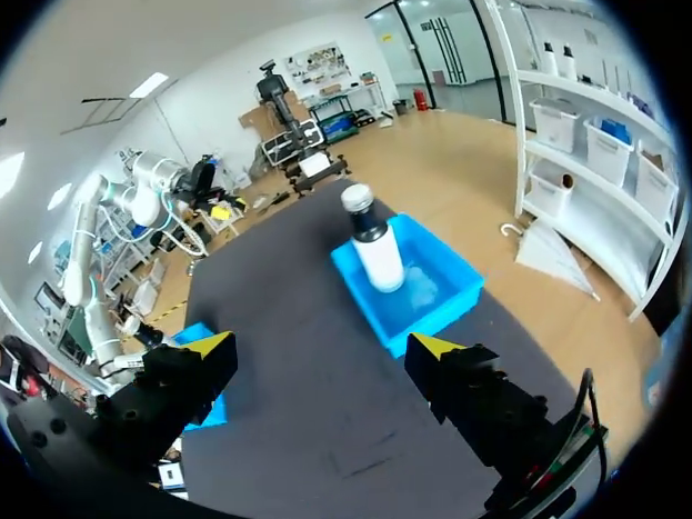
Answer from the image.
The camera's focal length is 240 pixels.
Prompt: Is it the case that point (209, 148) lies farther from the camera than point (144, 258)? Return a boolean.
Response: true

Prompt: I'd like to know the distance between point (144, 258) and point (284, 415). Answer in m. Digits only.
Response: 3.91

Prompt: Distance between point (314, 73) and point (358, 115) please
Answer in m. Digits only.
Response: 1.16

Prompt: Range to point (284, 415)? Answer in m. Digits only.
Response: 0.32

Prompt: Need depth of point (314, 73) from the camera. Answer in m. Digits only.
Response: 3.29

